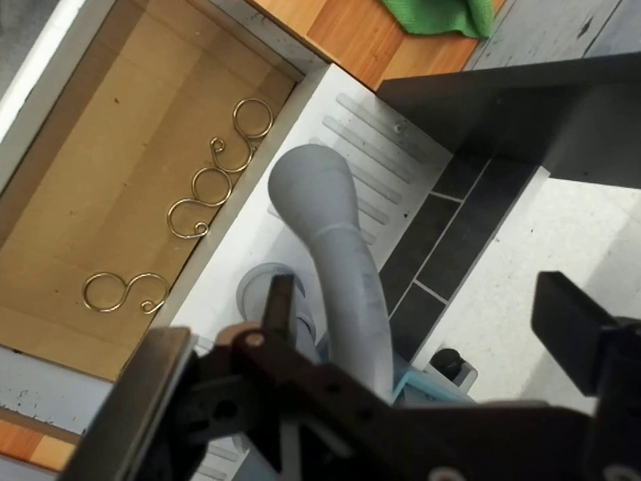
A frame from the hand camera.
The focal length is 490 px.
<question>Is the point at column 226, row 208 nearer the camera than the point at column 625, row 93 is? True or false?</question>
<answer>False</answer>
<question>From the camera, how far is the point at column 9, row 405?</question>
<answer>35.8 centimeters</answer>
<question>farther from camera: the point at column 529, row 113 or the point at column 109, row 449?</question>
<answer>The point at column 529, row 113</answer>
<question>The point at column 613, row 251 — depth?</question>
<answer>105.9 centimeters</answer>
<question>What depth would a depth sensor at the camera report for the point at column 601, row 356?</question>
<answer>12.2 centimeters</answer>
